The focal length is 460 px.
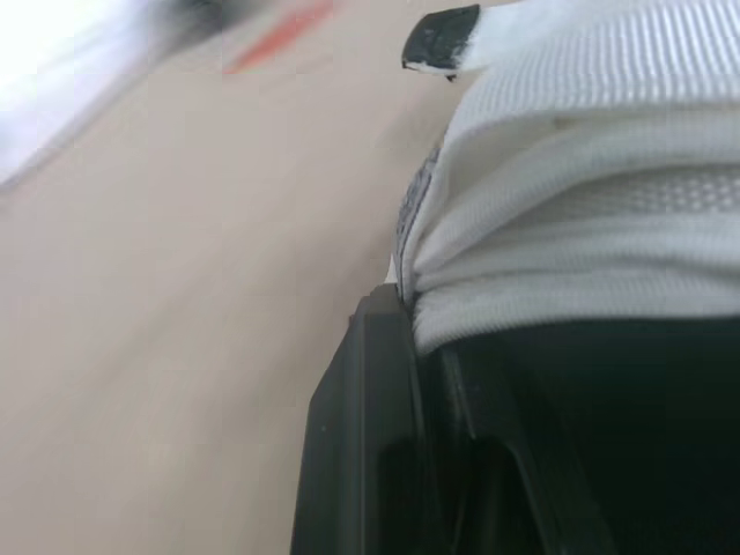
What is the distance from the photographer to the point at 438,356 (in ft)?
0.210

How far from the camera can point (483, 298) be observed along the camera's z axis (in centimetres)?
6.6

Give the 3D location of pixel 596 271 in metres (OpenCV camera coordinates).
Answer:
(0.030, 0.000, 0.062)

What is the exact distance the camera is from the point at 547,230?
6.5 cm

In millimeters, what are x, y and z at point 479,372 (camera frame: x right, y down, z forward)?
(14, 14, 62)

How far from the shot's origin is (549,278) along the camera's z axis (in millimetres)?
64

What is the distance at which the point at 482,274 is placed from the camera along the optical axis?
7.0cm

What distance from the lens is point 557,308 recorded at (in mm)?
62

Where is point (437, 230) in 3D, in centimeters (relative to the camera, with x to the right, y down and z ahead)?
(1.0, -0.7, 7.2)

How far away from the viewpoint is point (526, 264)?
0.066 metres

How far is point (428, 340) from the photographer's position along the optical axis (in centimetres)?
6.6

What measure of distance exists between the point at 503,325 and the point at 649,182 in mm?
27

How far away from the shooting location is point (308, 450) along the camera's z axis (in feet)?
0.214

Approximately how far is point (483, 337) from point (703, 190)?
0.034 m
